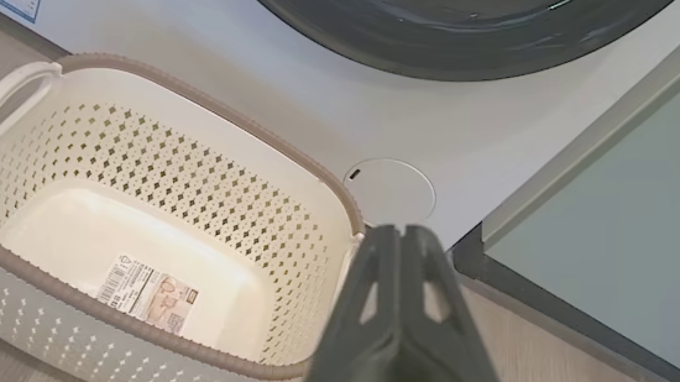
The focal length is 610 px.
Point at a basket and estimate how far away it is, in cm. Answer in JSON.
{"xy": [160, 234], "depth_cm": 60.5}
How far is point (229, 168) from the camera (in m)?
0.59
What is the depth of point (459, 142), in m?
0.66
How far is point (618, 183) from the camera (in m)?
0.67
